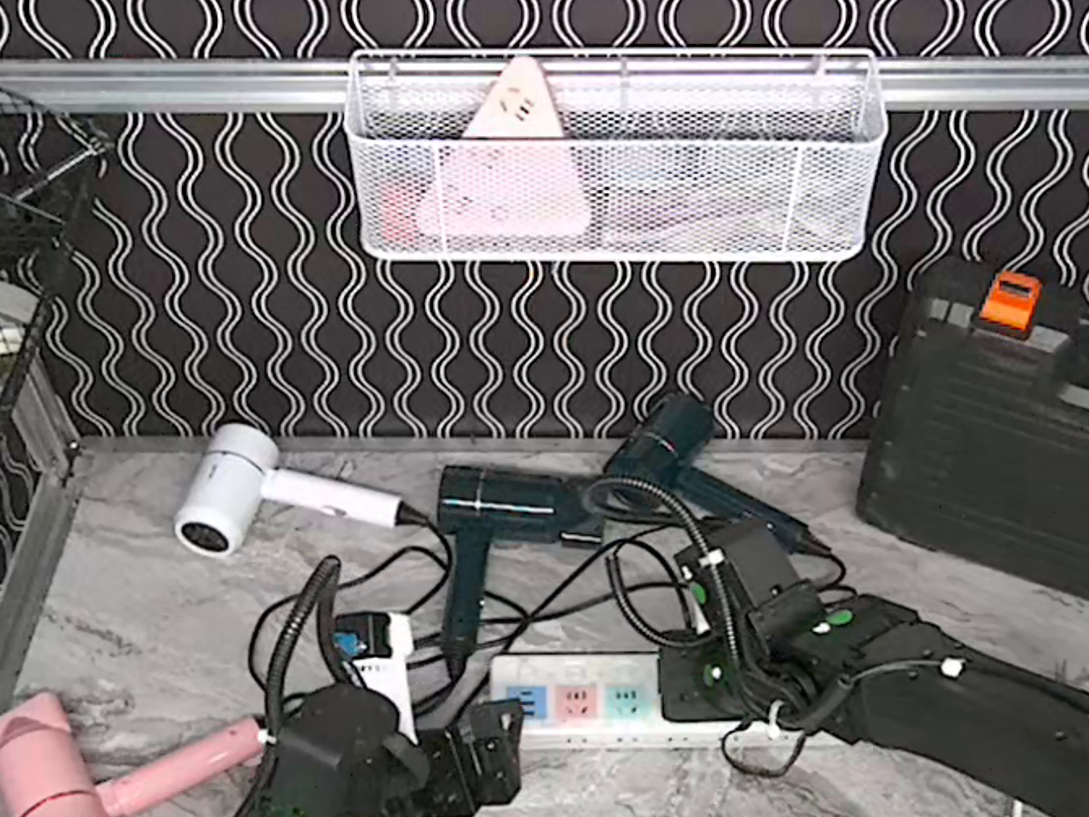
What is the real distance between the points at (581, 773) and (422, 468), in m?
0.38
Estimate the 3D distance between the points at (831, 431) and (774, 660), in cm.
62.4
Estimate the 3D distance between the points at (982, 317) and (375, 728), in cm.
58.1
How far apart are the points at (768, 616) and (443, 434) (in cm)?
61.0
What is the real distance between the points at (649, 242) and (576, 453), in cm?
34.5
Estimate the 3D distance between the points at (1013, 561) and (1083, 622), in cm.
8.9
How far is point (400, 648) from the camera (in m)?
0.80
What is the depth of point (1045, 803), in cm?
56.7
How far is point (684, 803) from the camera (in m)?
0.98
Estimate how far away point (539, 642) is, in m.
1.08
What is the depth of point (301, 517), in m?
1.17
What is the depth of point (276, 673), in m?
0.64
